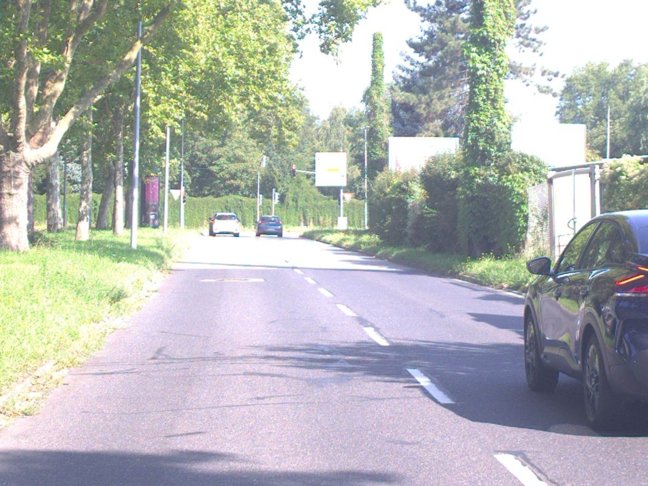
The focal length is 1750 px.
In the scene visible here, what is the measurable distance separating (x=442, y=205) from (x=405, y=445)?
137 ft

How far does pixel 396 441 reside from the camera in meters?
11.3

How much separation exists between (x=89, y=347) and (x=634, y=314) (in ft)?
28.1

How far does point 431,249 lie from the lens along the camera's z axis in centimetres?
5186

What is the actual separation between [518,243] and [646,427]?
30.9 metres

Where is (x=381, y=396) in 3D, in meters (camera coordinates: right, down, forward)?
(0.45, 1.22, 13.95)

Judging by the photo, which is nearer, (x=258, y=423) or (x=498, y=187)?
(x=258, y=423)

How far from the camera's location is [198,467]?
10042mm

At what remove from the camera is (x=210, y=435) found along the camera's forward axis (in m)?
11.6

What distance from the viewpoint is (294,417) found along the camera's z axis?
12.6m

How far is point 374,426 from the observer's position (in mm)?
12066

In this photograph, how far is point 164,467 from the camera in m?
10.4

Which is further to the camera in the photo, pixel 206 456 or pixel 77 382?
pixel 77 382

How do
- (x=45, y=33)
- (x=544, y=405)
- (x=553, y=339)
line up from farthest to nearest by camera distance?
(x=45, y=33) > (x=553, y=339) > (x=544, y=405)

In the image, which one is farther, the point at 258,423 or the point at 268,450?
the point at 258,423

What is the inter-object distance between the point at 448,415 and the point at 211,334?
8.19 metres

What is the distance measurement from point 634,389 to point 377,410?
253cm

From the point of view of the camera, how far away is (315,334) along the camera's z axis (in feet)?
67.8

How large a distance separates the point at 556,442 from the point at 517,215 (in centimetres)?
3044

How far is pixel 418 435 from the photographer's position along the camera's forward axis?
11.7 metres

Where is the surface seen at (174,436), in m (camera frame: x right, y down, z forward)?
(-0.99, 1.28, 11.62)

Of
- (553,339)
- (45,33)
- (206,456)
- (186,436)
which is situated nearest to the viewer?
(206,456)

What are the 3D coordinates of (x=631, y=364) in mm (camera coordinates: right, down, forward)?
(1980, 777, 11333)
